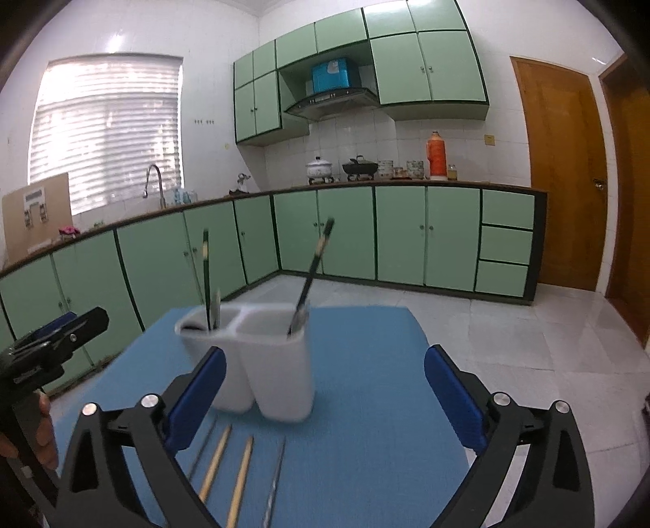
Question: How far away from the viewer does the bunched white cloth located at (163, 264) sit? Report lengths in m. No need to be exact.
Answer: no bunched white cloth in view

